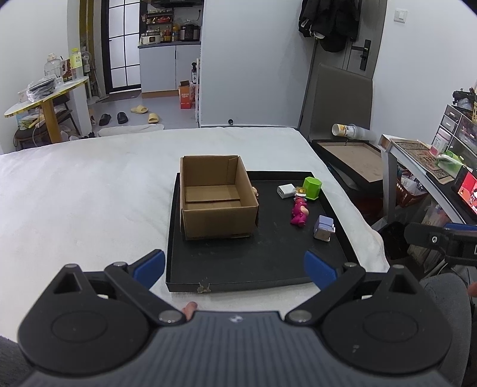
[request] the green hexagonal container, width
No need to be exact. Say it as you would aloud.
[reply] Two inches
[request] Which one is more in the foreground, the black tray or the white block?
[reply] The black tray
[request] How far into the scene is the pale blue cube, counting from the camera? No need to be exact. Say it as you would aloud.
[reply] Nineteen inches
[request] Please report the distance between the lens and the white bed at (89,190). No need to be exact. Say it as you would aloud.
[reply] Twenty-three inches
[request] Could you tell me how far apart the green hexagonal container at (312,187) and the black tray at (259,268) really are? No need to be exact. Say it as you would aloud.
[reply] Eleven inches
